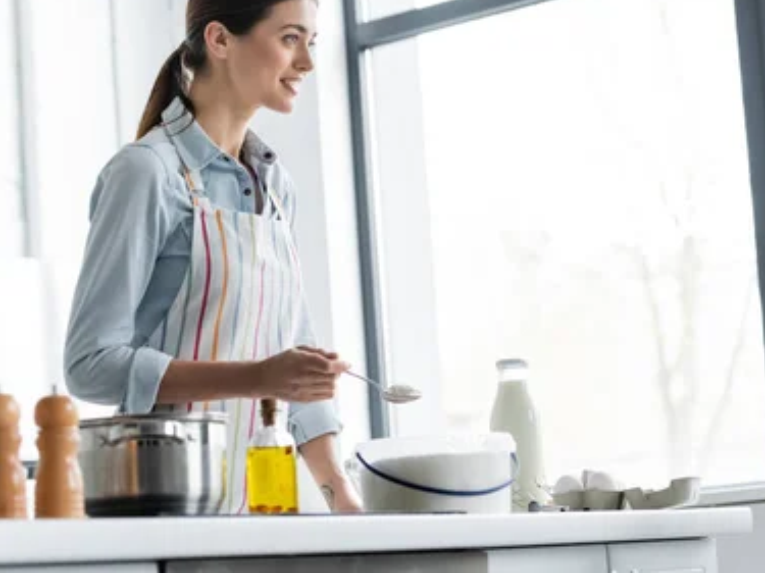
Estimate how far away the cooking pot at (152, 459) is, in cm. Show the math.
Endpoints: (79, 463), (226, 463)
Actual size: about 22.2 cm
Size in pixels = 226 - 79 = 147 px
Focal length: about 2740 px
Distance from the camera = focal length * actual size / size in pixels = 2740 * 22.2 / 147 = 413.8 cm
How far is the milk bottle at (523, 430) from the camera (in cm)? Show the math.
Endpoints: (506, 358), (526, 509)
Actual size: about 28.9 cm
Size in pixels = sqrt((526 - 506)^2 + (509 - 358)^2) = 152 px
Distance from the camera = focal length * actual size / size in pixels = 2740 * 28.9 / 152 = 521.0 cm
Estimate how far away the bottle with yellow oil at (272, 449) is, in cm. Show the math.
Endpoints: (272, 399), (271, 514)
Actual size: about 18.9 cm
Size in pixels = sqrt((272 - 271)^2 + (514 - 399)^2) = 115 px
Distance from the camera = focal length * actual size / size in pixels = 2740 * 18.9 / 115 = 450.3 cm
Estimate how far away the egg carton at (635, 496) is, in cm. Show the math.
Endpoints: (550, 494), (698, 493)
Actual size: about 28.1 cm
Size in pixels = sqrt((698 - 550)^2 + (494 - 493)^2) = 148 px
Distance from the camera = focal length * actual size / size in pixels = 2740 * 28.1 / 148 = 520.2 cm
